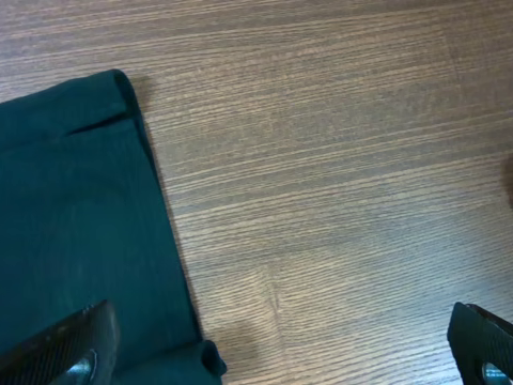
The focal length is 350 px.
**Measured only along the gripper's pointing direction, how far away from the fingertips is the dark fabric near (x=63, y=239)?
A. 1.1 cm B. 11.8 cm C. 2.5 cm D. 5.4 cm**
B.

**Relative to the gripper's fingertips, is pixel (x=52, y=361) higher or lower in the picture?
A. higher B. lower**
B.

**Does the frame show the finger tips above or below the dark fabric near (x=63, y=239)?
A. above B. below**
B.

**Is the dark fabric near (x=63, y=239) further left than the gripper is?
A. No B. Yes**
B.

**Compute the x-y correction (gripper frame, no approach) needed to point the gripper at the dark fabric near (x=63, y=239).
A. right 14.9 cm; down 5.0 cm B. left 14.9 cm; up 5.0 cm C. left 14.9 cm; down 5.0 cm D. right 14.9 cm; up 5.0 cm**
C.

